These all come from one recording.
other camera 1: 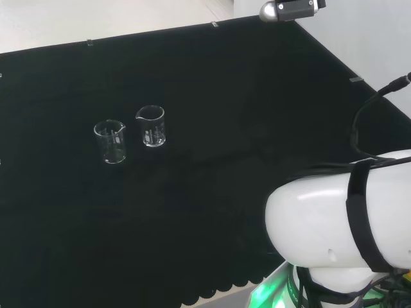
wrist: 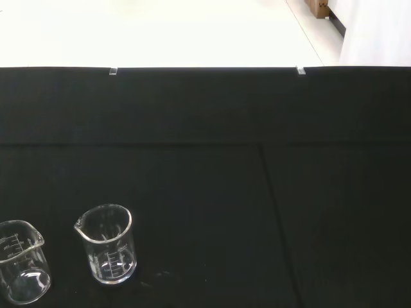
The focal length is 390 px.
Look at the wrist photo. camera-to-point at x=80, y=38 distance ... 9.1ft
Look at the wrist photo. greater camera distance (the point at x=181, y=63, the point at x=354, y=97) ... The point at x=181, y=63
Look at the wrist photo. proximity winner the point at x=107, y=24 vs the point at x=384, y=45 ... The point at x=384, y=45
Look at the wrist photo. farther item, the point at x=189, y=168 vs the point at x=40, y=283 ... The point at x=189, y=168
